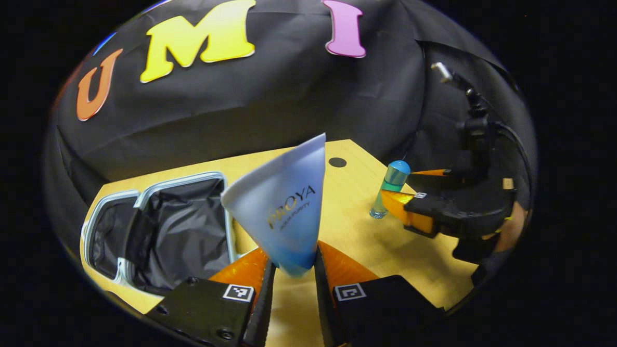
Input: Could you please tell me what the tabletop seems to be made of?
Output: The tabletop seems to be made of light-coloured wood.
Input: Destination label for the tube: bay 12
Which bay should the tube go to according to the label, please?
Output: Bay 12
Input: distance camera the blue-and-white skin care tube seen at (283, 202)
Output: roughly 7.1 centimetres
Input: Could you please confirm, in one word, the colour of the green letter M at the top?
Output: Yellow
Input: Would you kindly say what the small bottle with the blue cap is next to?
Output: The gripper on the right
